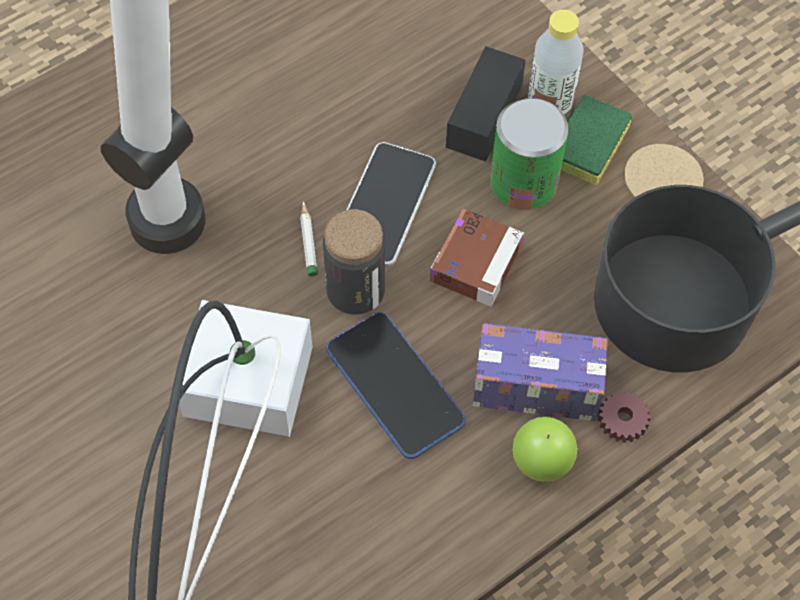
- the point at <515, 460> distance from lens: 1.36 m
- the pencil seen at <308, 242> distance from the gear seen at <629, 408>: 0.38 m
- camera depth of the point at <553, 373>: 1.36 m
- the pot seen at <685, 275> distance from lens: 1.48 m
